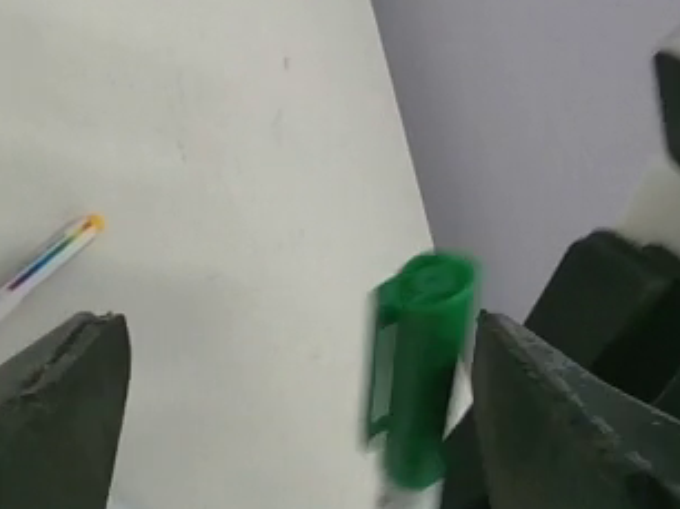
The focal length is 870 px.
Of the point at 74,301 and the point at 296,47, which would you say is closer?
the point at 74,301

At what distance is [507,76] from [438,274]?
617 millimetres

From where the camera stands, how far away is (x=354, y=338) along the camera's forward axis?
1.779 feet

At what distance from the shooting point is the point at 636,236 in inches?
8.13

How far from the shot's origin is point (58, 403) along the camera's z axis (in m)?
0.109

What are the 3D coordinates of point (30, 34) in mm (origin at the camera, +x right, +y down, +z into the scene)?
(-138, -98, 379)

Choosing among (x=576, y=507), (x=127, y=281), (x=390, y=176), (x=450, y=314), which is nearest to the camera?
(x=576, y=507)

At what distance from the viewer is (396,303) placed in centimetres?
12.5

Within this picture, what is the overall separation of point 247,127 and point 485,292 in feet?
0.940

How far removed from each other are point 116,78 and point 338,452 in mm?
235

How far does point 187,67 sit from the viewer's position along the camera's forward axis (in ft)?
1.562

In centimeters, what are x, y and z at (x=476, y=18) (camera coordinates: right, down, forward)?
(11.4, -19.8, 73.0)

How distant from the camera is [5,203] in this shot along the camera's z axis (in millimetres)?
341

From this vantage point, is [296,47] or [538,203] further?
[538,203]

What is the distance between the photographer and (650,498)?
7.7cm

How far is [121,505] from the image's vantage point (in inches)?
13.53

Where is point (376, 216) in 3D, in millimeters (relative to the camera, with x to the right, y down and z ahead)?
(25, -27, 619)

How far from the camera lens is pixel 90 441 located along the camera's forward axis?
12.5 centimetres

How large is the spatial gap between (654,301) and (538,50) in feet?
1.814

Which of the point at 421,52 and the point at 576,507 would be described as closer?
the point at 576,507

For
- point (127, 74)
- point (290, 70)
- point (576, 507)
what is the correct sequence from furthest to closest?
1. point (290, 70)
2. point (127, 74)
3. point (576, 507)

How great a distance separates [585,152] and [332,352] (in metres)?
0.289
